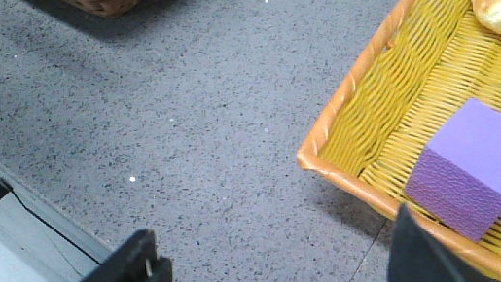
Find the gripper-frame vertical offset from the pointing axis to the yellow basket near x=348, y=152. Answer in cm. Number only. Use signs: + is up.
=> -6.5
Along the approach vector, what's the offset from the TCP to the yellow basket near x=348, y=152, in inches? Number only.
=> 8.7
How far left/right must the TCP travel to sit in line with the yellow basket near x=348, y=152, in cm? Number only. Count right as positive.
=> 5.4
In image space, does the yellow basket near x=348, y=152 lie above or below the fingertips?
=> above
